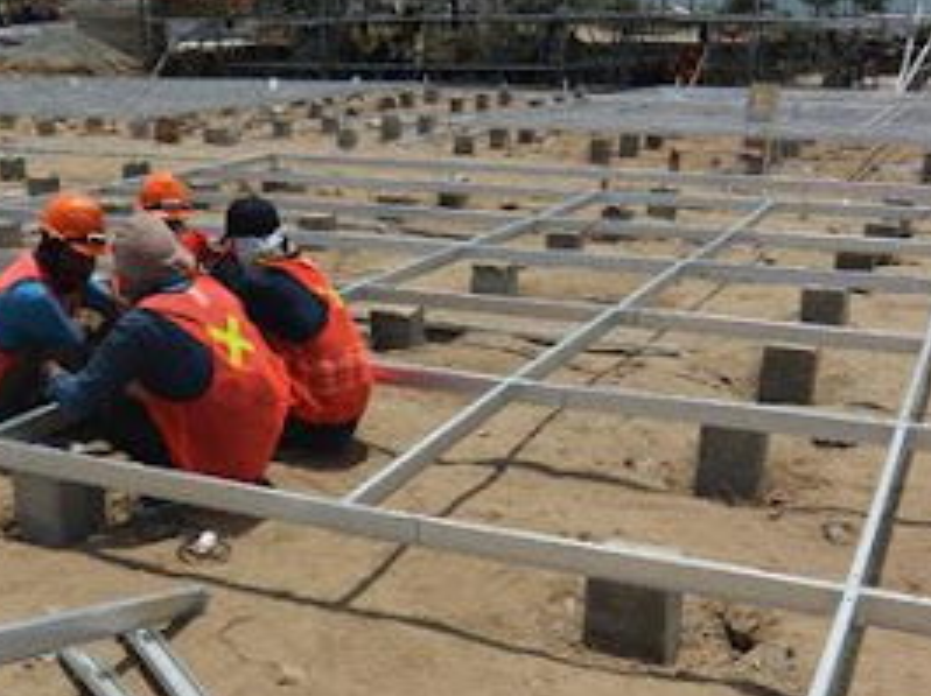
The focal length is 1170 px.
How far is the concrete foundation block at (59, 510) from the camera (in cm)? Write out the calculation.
Endpoints: (10, 507), (107, 507)
Actual size ≈ 30.8 cm
Size in pixels = 107 - 10 = 97 px
Distance from the camera = focal length * actual size / size in pixels = 1170 * 30.8 / 97 = 371.5 cm
